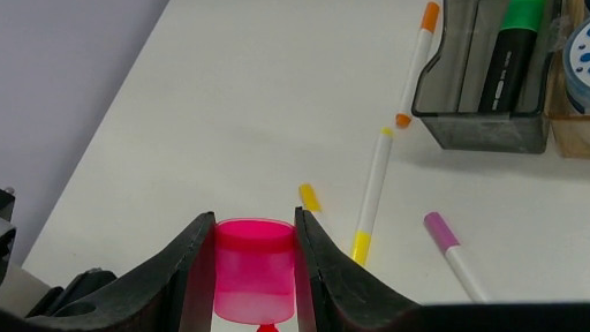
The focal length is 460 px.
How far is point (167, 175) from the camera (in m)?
0.526
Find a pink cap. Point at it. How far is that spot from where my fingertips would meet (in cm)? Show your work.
Where the fingertips would meet: at (256, 223), depth ≈ 14.9 cm
Pink cap: at (435, 224), depth ≈ 33.1 cm
Forward = object depth - fingertip depth = 33.1 - 14.9 = 18.2 cm
Right of the fingertips ≈ 12.4 cm
Down from the fingertips ≈ 2.4 cm
Straight-line distance = √(forward² + right² + down²) = √(18.2² + 12.4² + 2.4²) = 22.2 cm
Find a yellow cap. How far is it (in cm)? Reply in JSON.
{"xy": [363, 239], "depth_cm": 35.8}
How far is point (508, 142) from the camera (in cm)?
31.3
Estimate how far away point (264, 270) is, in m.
0.143
